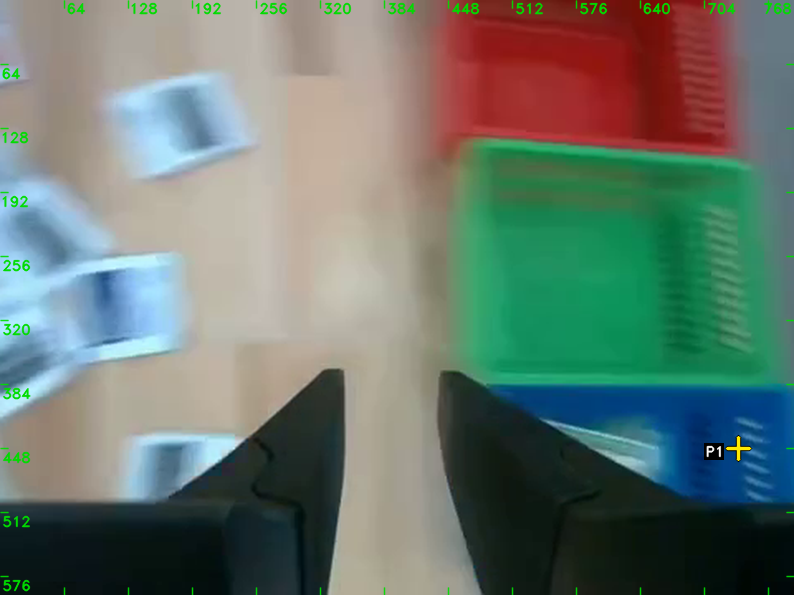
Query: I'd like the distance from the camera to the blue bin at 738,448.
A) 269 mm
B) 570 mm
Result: A
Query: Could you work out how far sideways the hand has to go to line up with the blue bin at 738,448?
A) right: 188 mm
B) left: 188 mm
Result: A
